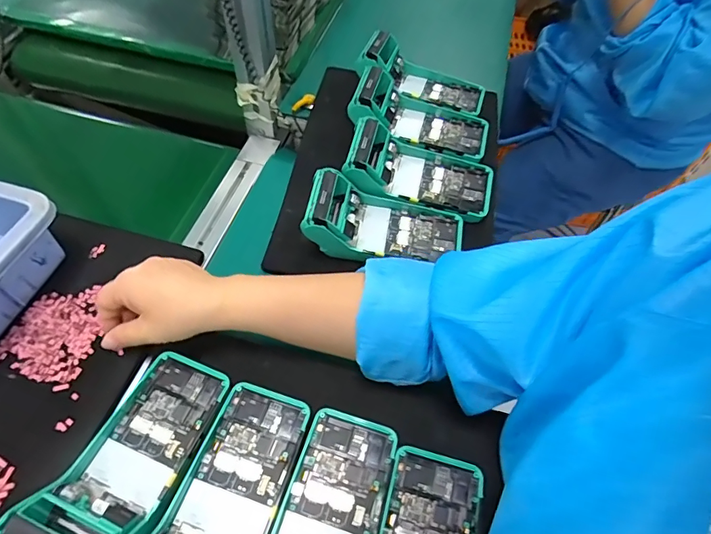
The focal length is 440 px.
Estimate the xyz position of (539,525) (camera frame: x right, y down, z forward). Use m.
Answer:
(0.102, 0.143, 0.242)

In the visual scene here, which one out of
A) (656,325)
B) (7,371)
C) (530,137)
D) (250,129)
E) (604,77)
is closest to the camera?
(656,325)

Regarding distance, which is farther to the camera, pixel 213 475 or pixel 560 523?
pixel 213 475

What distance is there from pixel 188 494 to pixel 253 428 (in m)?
0.07

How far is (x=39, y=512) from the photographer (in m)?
0.29

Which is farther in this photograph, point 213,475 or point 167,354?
point 167,354

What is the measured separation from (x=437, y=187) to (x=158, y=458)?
0.39 m

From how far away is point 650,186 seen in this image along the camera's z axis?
79.1 cm

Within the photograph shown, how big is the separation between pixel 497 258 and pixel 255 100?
38.2cm

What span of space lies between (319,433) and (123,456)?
15.9 centimetres

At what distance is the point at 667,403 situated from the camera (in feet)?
0.66

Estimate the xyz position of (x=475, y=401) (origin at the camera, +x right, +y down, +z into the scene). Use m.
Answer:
(0.095, 0.107, 0.348)

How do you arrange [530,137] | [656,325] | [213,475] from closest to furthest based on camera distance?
1. [656,325]
2. [213,475]
3. [530,137]

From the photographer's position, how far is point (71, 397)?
1.271 feet

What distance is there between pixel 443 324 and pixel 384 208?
22.1cm

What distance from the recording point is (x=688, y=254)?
8.00 inches

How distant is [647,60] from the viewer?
58.9 cm

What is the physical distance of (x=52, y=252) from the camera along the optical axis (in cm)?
44.7

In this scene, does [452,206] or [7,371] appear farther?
[452,206]

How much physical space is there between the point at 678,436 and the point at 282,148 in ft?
1.77

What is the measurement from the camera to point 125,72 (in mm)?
664

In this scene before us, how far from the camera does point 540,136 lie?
812 millimetres

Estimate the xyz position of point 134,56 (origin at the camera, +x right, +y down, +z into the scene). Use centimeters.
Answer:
(-33.1, -31.6, 65.7)
